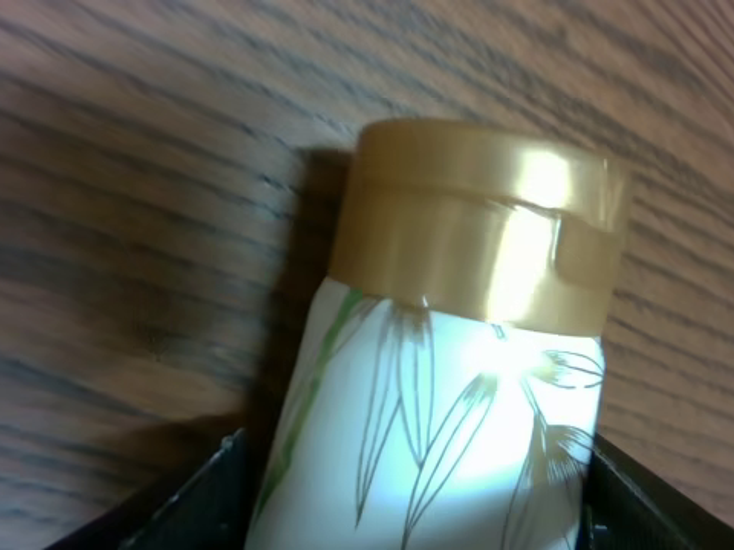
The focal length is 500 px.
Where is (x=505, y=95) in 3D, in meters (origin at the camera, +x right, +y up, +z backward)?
(0.033, 0.042, -0.114)

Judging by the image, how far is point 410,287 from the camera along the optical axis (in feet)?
0.225

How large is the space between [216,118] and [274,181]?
0.015 metres

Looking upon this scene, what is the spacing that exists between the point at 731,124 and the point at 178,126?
15.5 centimetres

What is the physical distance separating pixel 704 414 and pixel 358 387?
0.455 ft

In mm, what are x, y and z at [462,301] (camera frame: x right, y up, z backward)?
(13, -4, -67)

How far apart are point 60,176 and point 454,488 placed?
0.265ft

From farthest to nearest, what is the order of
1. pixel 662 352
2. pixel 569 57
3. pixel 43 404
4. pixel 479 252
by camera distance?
pixel 662 352, pixel 569 57, pixel 43 404, pixel 479 252

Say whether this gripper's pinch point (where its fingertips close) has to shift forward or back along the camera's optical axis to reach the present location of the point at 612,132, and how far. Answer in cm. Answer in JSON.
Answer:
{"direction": "forward", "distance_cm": 3.2}

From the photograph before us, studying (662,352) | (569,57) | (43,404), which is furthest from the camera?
(662,352)

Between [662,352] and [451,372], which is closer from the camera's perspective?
[451,372]

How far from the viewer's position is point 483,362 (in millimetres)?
67

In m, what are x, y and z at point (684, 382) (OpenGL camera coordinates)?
(0.098, -0.033, -0.145)

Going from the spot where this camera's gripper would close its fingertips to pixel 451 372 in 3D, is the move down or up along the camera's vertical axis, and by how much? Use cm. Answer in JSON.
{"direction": "up", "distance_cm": 2.1}

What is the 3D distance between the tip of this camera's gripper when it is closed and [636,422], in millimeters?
85

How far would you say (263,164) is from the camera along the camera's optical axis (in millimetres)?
98

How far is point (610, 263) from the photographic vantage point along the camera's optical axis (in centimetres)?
7.5

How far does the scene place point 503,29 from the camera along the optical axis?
0.369ft

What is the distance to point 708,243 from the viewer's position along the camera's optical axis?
0.470 feet

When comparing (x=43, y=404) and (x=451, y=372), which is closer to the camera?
(x=451, y=372)

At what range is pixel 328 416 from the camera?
0.071m

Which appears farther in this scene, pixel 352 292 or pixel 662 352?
pixel 662 352

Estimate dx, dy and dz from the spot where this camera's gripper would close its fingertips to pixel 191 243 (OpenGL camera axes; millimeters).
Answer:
(-40, 40, 0)

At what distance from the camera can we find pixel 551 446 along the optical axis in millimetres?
70

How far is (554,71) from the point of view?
0.388 ft
